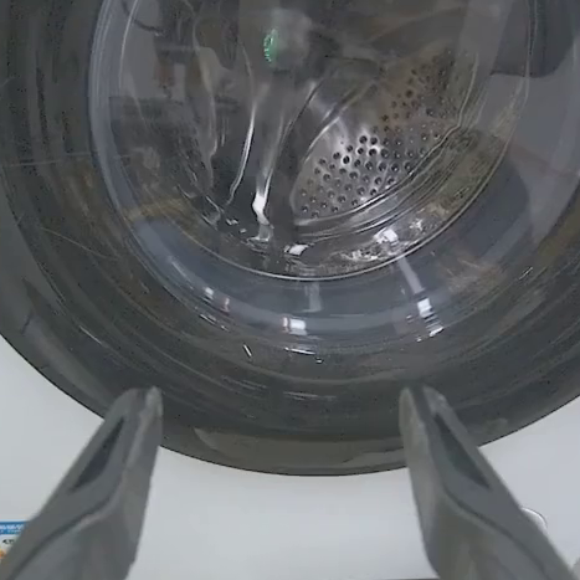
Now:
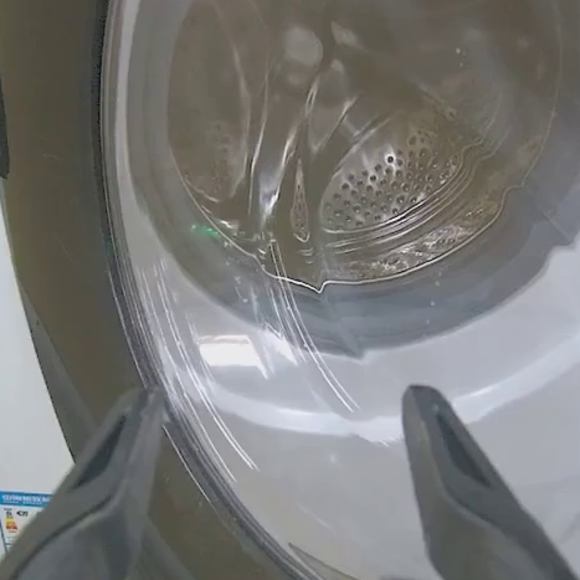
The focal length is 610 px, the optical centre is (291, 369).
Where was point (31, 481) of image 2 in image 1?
[13, 510]
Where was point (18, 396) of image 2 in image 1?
out of view
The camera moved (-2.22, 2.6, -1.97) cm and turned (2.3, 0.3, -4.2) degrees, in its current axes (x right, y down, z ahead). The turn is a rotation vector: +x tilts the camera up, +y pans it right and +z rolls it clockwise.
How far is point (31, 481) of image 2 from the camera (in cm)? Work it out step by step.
Same point in image 1: (13, 510)
Lens distortion: small
Corrected for the turn = (13, 510) rotated by (-2.3, -0.3, 4.2) degrees = (-4, 515)
Shift in x = -4 - 31 = -35 px
Pixels from centre = -4 - 291 = -295 px
Depth = (focal length × move right - pixels from centre × move ahead) / shift = (610 × (-2.22) - (-295) × (-1.97)) / (-35) = (-1354.2 - 581.15) / (-35) = -1935.35 / (-35) = 55.3 cm
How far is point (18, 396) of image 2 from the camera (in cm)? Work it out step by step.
Same point in image 1: out of view, so can't triangulate
Depth ≈ 48.8 cm
